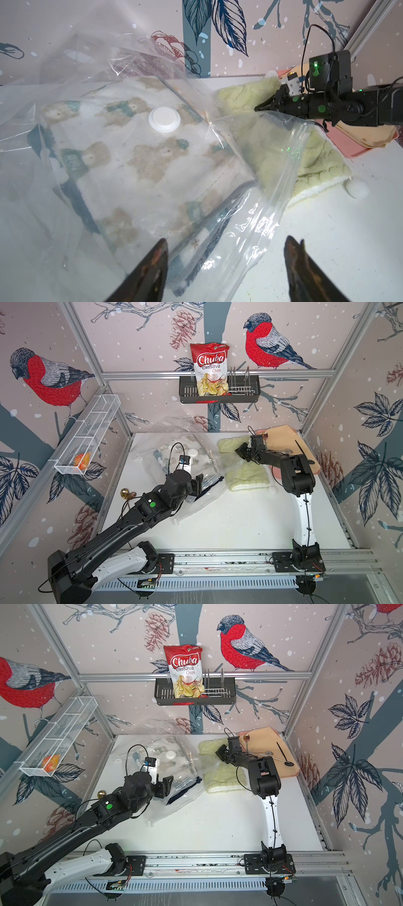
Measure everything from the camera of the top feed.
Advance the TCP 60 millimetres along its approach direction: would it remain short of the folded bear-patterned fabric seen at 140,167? Yes
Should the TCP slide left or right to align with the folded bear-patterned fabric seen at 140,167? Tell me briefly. To grasp the folded bear-patterned fabric seen at 140,167, the jaws have to slide left.
